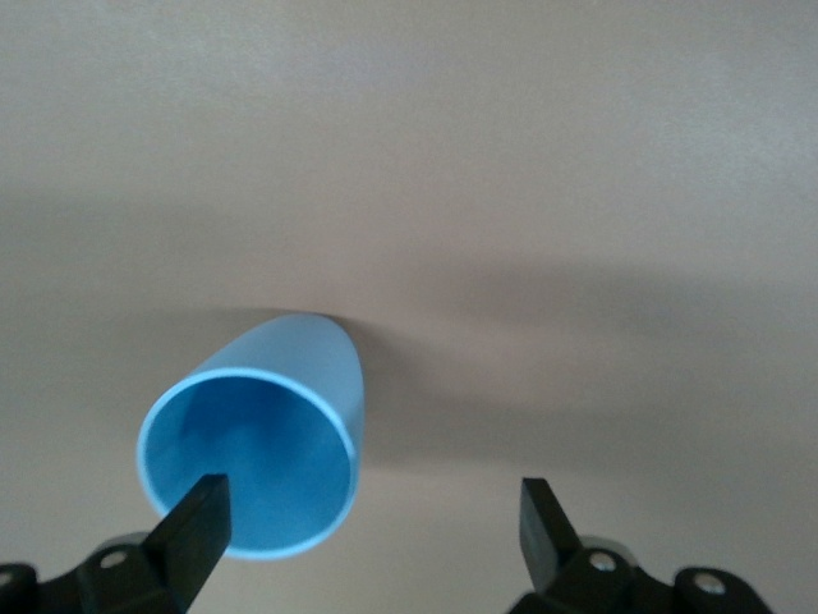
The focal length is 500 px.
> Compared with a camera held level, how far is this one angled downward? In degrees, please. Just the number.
73
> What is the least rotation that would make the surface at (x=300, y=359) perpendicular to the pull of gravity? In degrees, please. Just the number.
84
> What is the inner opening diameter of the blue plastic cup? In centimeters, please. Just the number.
7.3
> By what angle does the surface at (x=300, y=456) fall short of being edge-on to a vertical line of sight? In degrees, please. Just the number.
6
